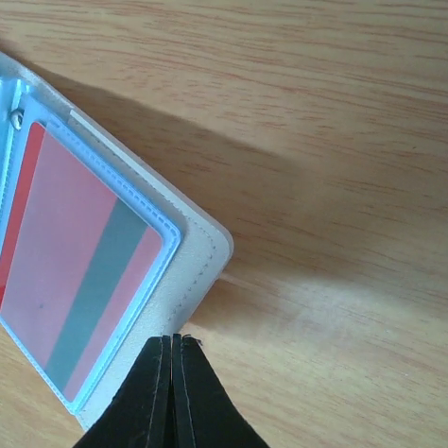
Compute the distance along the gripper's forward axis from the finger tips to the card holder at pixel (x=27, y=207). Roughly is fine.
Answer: about 0.04 meters
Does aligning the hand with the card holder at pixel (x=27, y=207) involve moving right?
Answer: nope
